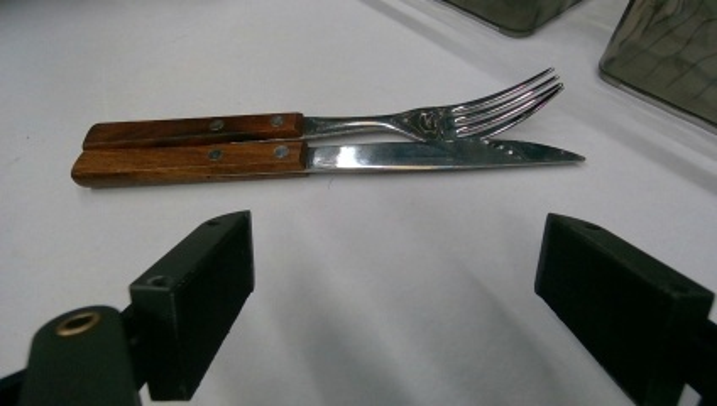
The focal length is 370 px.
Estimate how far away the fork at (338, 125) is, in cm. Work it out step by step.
True size ~ 15.9 cm
Opposite edges: (160, 147), (551, 99)
Apparent size = sqrt((551 - 160)**2 + (147 - 99)**2) = 394 px
Distance = focal length * true size / apparent size = 370 * 15.9 / 394 = 14.9 cm
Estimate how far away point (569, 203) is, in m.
0.129
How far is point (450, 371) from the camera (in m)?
0.102
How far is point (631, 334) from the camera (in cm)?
6.4
